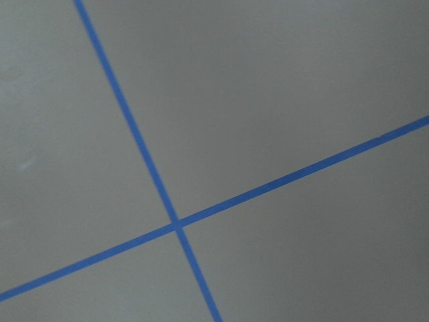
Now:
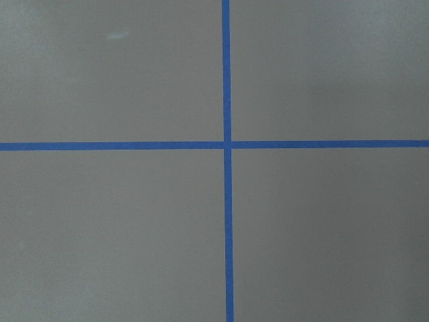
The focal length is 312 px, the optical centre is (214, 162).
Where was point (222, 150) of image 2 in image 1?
[174, 232]
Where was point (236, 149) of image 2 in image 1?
[188, 226]
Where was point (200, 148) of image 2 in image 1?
[151, 239]
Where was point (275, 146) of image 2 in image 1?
[226, 206]
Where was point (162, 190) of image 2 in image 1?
[132, 295]
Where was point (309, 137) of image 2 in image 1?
[257, 183]
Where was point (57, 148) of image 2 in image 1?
[20, 292]
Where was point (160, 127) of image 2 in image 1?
[105, 235]
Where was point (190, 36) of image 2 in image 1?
[95, 133]
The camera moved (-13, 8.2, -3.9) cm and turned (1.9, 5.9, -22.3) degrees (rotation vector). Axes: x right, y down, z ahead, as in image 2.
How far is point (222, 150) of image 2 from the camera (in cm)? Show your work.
Match in image 1: (174, 232)
Lens distortion: small
With the camera's turn undone = (174, 232) rotated by (-1.9, -5.9, 22.3) degrees = (115, 217)
Parallax in x = 115 − 222 = -107 px
Pixels from centre = 115 − 214 = -99 px
Depth = (focal length × move right − pixels from centre × move ahead) / parallax = (312 × (-13) − (-99) × (-3.9)) / (-107) = (-4056 − 386.1) / (-107) = -4442.1 / (-107) = 41.5 cm
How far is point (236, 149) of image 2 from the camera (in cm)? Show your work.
Match in image 1: (188, 226)
Lens distortion: small
With the camera's turn undone = (188, 226) rotated by (-1.9, -5.9, 22.3) degrees = (131, 217)
Parallax in x = 131 − 236 = -105 px
Pixels from centre = 131 − 214 = -83 px
Depth = (focal length × move right − pixels from centre × move ahead) / parallax = (312 × (-13) − (-83) × (-3.9)) / (-105) = (-4056 − 323.7) / (-105) = -4379.7 / (-105) = 41.7 cm
